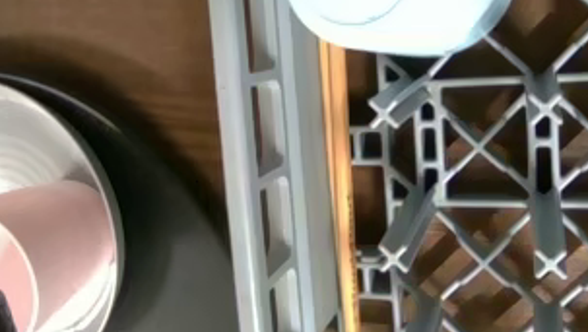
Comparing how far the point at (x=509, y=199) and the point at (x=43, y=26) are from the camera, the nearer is the point at (x=509, y=199).
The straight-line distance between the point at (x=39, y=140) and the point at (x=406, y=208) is 22 cm.
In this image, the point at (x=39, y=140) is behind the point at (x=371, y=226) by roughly 7 cm.
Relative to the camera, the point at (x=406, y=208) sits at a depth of 29 cm.
